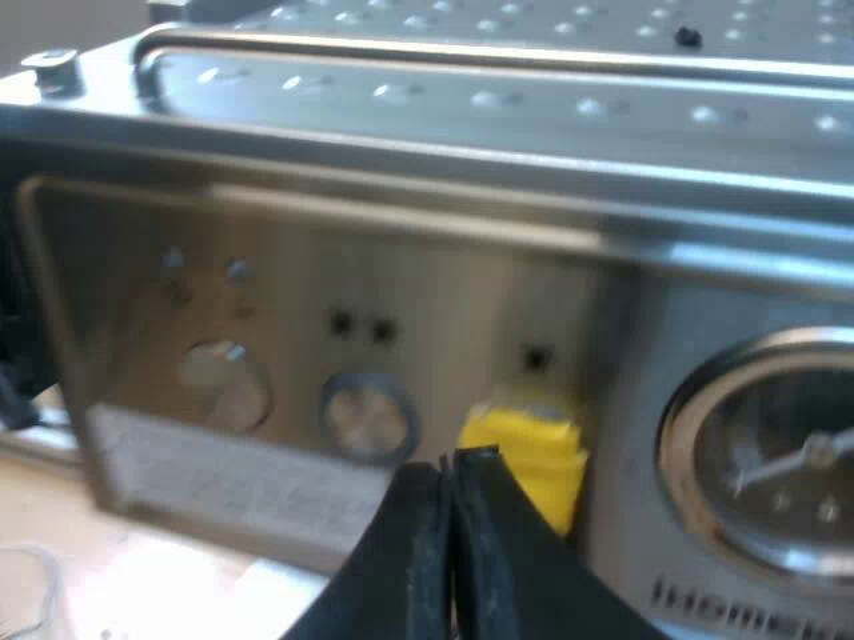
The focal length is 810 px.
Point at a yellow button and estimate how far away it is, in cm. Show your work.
Position in the image: (527, 447)
Endpoints: (485, 406), (581, 491)
Size in the image = √((581 − 485)² + (491 − 406)²) = 128 px
Actual size ≈ 2.2 cm
Depth = focal length × actual size ÷ size in the image = 810 × 2.2 ÷ 128 = 13.9 cm
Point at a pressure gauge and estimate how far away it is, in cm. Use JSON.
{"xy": [774, 460], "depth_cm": 12.7}
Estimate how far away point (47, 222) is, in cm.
15.1
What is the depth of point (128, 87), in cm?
15.1
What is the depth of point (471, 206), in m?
0.12
